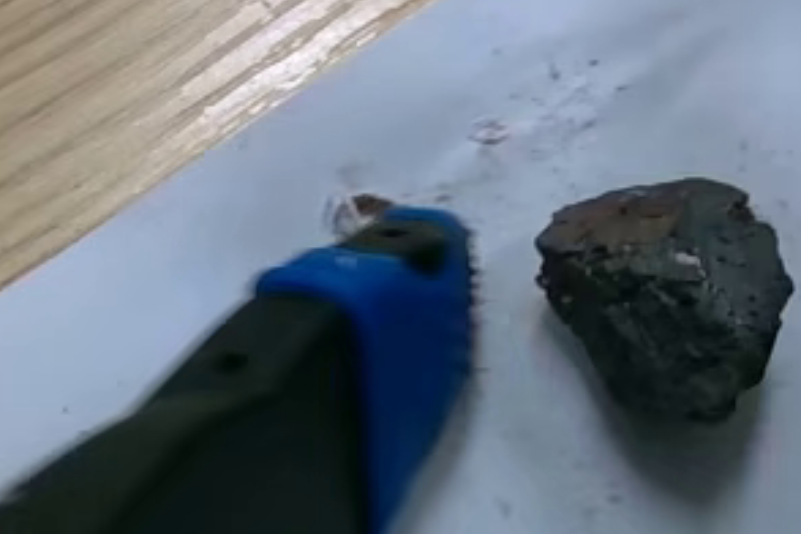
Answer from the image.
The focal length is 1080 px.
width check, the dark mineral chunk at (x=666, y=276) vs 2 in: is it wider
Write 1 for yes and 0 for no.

0

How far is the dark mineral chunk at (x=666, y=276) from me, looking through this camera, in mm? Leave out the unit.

106

